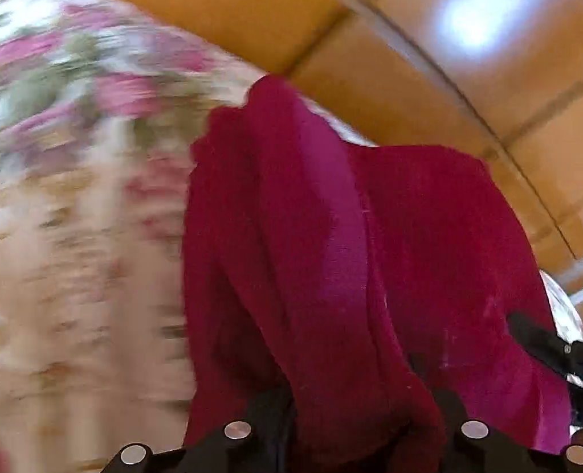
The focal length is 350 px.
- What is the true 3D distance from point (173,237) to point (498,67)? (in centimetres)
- Best guess: 53.2 cm.
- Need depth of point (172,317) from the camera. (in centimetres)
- Point (172,317) sits about 15.9 cm away.
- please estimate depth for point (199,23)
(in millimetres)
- Point (199,23) sits about 388 mm away.
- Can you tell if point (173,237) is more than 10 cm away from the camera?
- yes
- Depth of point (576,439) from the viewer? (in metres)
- The depth is 0.158 m.
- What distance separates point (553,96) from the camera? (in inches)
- Roughly 18.5 in from the viewpoint.
